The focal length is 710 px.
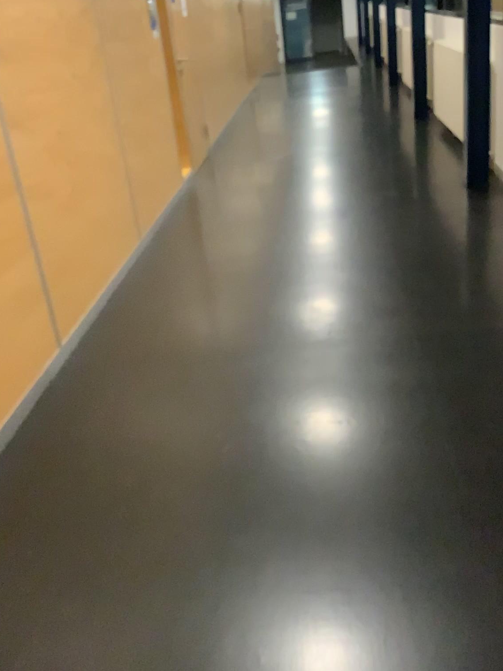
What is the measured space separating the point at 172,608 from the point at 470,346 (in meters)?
1.71

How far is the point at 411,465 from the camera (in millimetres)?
2327

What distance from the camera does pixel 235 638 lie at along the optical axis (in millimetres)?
1786

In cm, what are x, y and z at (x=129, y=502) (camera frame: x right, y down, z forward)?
(-39, 54, 233)

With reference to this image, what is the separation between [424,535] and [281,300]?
184 cm

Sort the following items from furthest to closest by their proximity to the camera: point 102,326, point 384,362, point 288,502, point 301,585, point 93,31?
point 93,31
point 102,326
point 384,362
point 288,502
point 301,585

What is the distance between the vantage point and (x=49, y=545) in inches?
86.2

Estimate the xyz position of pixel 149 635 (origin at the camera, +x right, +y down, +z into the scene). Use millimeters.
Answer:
(-257, 750, 1827)

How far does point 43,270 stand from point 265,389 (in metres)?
1.16

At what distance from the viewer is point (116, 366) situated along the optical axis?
3.24 m

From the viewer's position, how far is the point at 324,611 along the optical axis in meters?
1.82

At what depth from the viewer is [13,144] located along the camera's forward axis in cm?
295

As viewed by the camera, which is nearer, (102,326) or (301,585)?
(301,585)

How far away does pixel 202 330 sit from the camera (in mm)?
3481

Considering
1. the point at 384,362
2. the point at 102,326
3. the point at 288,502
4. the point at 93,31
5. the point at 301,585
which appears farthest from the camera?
the point at 93,31

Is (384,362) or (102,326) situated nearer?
(384,362)

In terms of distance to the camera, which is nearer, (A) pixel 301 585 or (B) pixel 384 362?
(A) pixel 301 585

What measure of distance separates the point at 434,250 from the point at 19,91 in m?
2.38

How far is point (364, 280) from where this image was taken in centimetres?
380

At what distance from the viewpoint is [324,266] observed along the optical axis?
4.04 meters

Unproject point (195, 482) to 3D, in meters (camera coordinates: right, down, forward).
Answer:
(-0.18, 0.48, 2.39)

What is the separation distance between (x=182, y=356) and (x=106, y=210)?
52.4 inches

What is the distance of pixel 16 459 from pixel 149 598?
95cm
